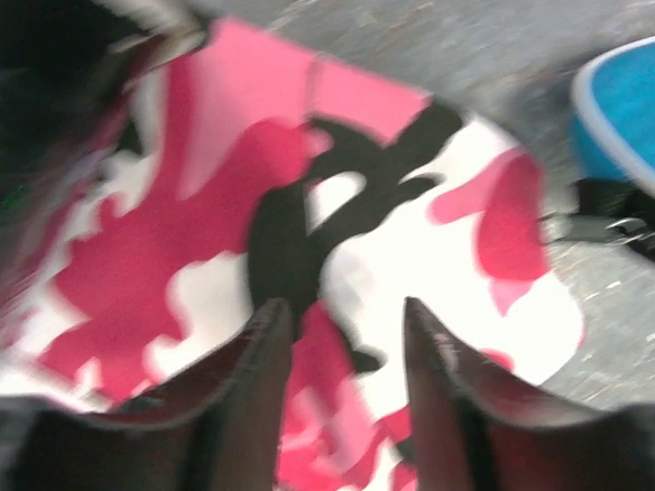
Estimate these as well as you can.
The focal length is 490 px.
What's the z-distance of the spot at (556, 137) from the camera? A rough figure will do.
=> 19 cm
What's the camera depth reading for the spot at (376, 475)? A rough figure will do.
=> 19 cm
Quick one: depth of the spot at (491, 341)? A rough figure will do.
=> 18 cm
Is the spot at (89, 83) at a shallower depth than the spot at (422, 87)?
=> yes
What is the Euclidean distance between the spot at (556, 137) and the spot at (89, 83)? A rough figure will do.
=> 17 cm
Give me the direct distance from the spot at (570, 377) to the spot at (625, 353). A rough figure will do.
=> 3 cm
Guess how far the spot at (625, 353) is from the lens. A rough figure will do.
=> 21 cm
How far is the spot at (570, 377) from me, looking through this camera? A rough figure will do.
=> 22 cm
